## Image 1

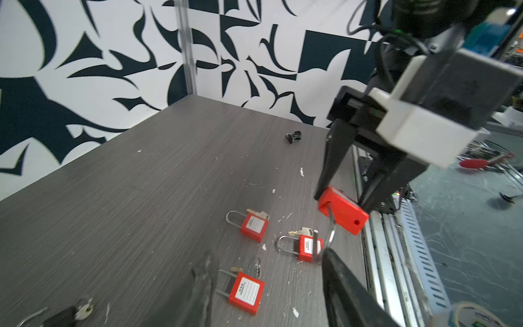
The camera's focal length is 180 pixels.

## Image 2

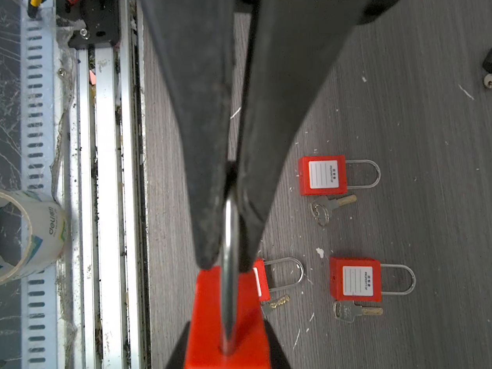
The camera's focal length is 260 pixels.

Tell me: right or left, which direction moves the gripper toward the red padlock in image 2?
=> right
